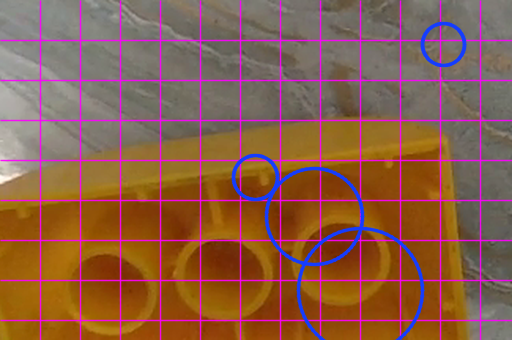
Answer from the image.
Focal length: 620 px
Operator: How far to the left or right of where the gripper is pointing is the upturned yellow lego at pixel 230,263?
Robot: Left: 1.4 centimeters
